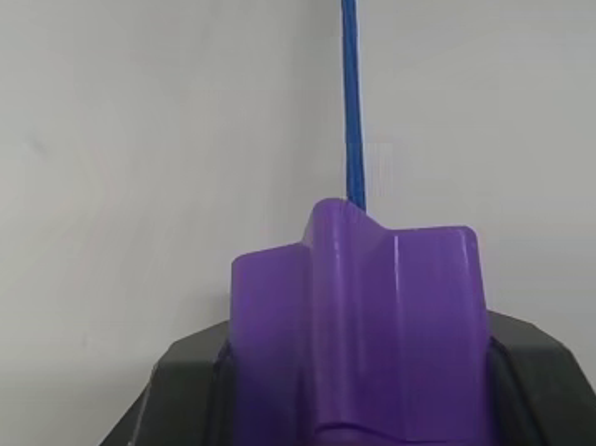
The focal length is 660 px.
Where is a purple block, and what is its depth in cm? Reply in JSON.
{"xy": [358, 322], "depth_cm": 7.6}
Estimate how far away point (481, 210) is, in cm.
11.3
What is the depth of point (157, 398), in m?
0.072
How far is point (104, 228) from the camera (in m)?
0.118
